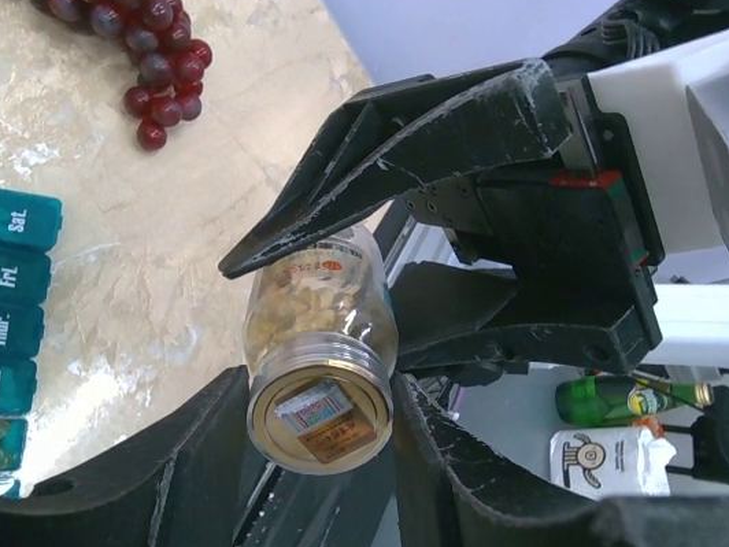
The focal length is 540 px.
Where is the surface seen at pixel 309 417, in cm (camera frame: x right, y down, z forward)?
(-1.5, 3.8, 14.0)

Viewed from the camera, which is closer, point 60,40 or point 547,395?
point 60,40

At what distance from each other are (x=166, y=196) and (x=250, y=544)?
1.069 feet

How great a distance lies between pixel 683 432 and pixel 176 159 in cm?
205.0

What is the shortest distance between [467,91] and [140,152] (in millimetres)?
296

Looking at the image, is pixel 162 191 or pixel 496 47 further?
pixel 496 47

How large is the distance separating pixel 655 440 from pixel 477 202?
2.004ft

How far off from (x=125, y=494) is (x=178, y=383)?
304 mm

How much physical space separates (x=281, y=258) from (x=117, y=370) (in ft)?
0.653

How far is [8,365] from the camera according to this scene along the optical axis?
25.7 centimetres

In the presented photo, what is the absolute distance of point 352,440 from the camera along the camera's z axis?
14.3 cm

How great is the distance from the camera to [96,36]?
361 mm

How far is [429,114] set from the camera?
145 millimetres

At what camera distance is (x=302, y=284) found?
164mm

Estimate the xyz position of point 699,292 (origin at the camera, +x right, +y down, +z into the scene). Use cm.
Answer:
(23.9, 1.4, 38.5)

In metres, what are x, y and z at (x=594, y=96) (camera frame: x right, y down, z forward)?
(0.060, -0.046, 0.142)

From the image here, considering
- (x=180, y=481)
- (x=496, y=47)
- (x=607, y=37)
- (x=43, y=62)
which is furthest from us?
(x=496, y=47)

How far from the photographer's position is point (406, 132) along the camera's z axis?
150 millimetres

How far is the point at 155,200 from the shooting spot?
368 mm

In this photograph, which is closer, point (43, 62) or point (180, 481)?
point (180, 481)

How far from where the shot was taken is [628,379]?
718mm

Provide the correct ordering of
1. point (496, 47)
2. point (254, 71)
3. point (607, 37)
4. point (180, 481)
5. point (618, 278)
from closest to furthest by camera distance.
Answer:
point (180, 481) → point (618, 278) → point (607, 37) → point (254, 71) → point (496, 47)

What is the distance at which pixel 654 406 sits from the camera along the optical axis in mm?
687
